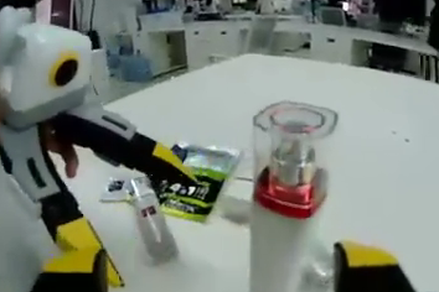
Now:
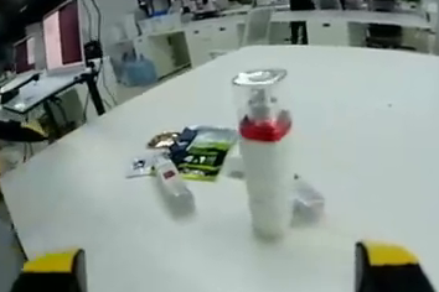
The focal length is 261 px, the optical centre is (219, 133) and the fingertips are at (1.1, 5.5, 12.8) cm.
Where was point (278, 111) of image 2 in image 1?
[313, 172]
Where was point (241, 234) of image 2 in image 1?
out of view
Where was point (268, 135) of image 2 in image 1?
[297, 205]
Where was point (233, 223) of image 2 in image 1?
[225, 281]
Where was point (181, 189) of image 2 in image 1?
[163, 233]
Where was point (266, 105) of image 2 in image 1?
[298, 164]
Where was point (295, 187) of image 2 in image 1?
[312, 253]
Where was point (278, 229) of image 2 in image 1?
out of view
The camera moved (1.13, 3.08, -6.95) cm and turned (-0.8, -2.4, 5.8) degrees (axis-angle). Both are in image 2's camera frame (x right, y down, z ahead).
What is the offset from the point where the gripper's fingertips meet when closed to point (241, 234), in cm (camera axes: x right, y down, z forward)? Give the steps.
In image 1: out of view, so can't triangulate
Depth by eye ≈ 26.4 cm
Right of the camera ≈ 2.3 cm
Down from the camera ≈ 10.9 cm
Offset = (right, down, depth) - fingertips = (2.3, 10.9, 26.4) - (1.1, 5.5, 12.8) = (1.2, 5.4, 13.6) cm
Between the fingers? no
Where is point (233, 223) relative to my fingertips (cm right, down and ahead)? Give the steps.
In image 1: (225, 281)
Lens distortion: too large to triangulate
Depth by eye ≈ 28.1 cm
Right of the camera ≈ 1.6 cm
Down from the camera ≈ 10.1 cm
Offset = (right, down, depth) - fingertips = (1.6, 10.1, 28.1) - (1.1, 5.5, 12.8) = (0.5, 4.6, 15.3) cm
Between the fingers? no
